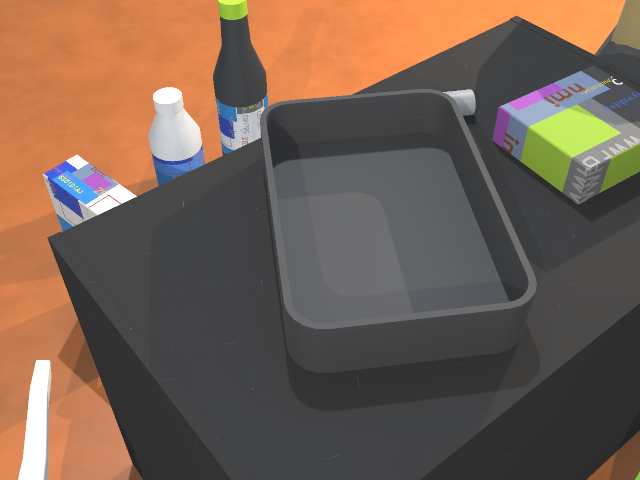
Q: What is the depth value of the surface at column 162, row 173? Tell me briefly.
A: Around 32.5 in.
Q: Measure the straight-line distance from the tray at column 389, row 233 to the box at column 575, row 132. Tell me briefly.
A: Roughly 5.5 in in a straight line.
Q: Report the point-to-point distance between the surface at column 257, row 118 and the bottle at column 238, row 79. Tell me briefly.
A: About 2.2 in apart.
